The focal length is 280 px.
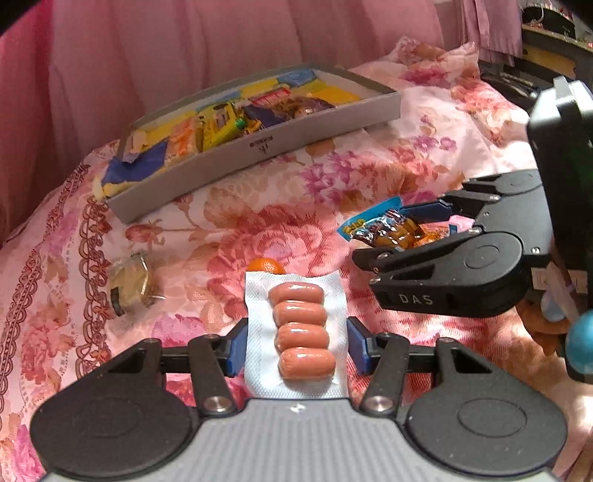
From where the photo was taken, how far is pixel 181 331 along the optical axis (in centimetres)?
20.6

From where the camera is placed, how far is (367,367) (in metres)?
0.10

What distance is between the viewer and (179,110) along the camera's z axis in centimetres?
39.4

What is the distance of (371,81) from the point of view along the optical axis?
0.31m

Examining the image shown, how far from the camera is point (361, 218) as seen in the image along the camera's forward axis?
230 mm

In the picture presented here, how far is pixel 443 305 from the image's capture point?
114 mm

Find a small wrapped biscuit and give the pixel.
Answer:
[131,287]

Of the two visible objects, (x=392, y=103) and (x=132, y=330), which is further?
(x=392, y=103)

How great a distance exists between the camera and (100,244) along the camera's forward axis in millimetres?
246

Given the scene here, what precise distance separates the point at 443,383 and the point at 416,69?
0.53 meters

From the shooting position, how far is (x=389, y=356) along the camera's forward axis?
8.5cm

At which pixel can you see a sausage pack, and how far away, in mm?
(301, 336), 139 mm

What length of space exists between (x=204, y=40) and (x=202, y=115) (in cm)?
23.9

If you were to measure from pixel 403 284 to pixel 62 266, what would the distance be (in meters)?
0.36

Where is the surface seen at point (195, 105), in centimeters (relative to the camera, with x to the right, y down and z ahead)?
(-17.9, -26.4, 39.9)

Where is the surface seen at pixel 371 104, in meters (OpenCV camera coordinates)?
(0.081, -0.174, 0.269)

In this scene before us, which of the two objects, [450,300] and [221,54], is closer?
[450,300]

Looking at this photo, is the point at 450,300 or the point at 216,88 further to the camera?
the point at 216,88

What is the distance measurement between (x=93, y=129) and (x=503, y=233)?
678 mm
